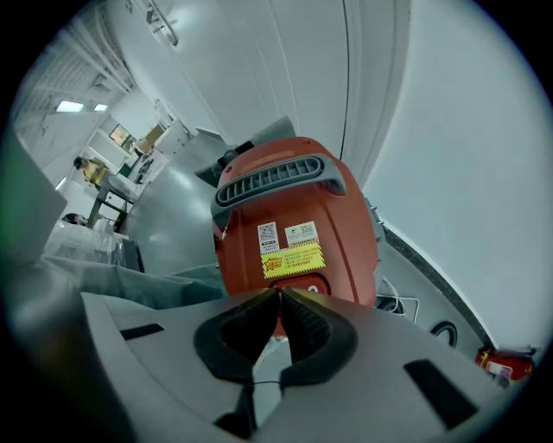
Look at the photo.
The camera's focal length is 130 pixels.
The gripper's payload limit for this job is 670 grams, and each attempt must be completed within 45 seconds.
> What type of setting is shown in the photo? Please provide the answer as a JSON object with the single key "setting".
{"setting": "indoor workspace"}
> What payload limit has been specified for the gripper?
The specified payload limit for the gripper is 670 grams.
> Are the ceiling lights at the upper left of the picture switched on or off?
Switched on
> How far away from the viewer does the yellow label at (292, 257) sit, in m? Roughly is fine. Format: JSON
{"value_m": 0.12}
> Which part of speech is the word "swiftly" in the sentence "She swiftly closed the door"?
The word "swiftly" is an adverb in that sentence.
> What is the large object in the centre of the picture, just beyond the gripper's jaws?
It is a reddish-orange machine casing with a grey handle-like piece across its upper part.
